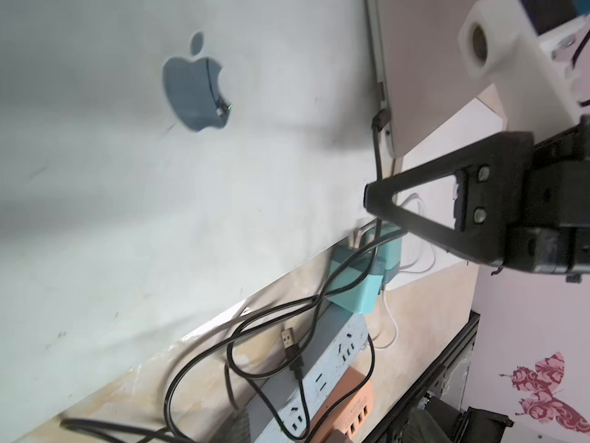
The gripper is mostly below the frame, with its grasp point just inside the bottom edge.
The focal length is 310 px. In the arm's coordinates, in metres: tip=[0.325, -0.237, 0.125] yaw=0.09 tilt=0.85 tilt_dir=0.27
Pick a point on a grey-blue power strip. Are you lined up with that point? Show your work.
Grey-blue power strip: pixel (336, 342)
Going straight down, the gripper lands at: (183, 319)
Gap right in the image ~ 0.113 m
Gap up in the image ~ -0.064 m
Image right, in the arm's axes = (cos(yaw), sin(yaw)) = (cos(0.09), sin(0.09)) = (0.996, 0.090)
Image up, in the arm's axes = (-sin(yaw), cos(yaw)) = (-0.090, 0.996)
Move = gap right * image right + gap up * image up = 0.113 * (0.996, 0.090) + (-0.064) * (-0.090, 0.996) = (0.118, -0.054) m
Goal = tip + move = (0.325, -0.237) + (0.118, -0.054) = (0.443, -0.291) m
Length of the move = sqrt(0.118**2 + (-0.054)**2) = 0.130 m
Lined up (within 0.02 m)? 0.130 >= 0.02, so no
